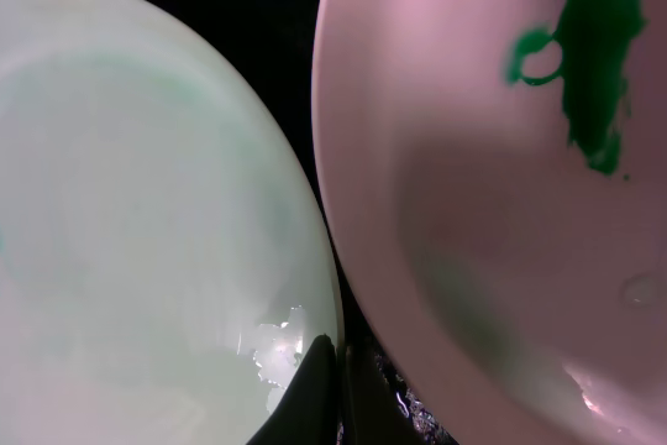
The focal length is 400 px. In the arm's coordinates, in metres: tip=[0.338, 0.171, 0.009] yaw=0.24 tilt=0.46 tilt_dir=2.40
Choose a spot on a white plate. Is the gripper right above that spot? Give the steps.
White plate: at (187, 235)
Where the gripper would land: (337, 357)
Error right in the image: about -0.042 m
Error up in the image: about 0.030 m
Image right, in the arm's axes = (cos(yaw), sin(yaw)) = (cos(0.24), sin(0.24)) = (0.971, 0.238)
Image up, in the arm's axes = (-sin(yaw), cos(yaw)) = (-0.238, 0.971)
Move = error right * image right + error up * image up = -0.042 * (0.971, 0.238) + 0.030 * (-0.238, 0.971) = (-0.048, 0.019) m
New position = tip + move = (0.338, 0.171) + (-0.048, 0.019) = (0.290, 0.190) m
Distance to move = sqrt((-0.048)^2 + 0.019^2) = 0.052 m
Lined up (within 0.02 m)? 0.052 >= 0.02, so no
